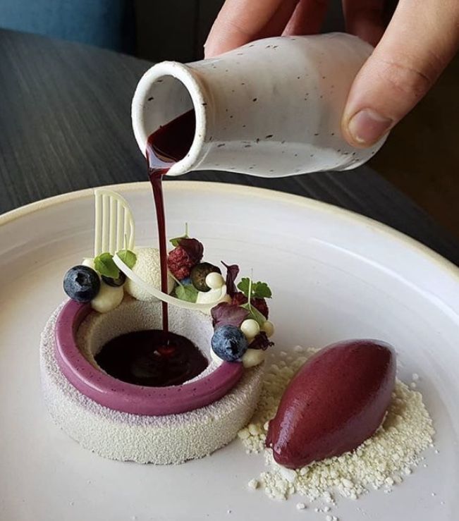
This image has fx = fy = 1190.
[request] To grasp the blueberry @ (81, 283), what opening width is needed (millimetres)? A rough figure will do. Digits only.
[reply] 13
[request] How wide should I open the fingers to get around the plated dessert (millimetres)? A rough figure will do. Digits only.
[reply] 88
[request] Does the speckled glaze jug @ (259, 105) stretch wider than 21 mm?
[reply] yep
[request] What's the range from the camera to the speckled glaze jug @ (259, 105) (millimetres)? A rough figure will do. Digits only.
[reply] 355
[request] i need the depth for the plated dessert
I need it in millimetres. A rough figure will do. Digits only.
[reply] 433
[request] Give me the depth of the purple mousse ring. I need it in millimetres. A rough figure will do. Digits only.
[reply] 402
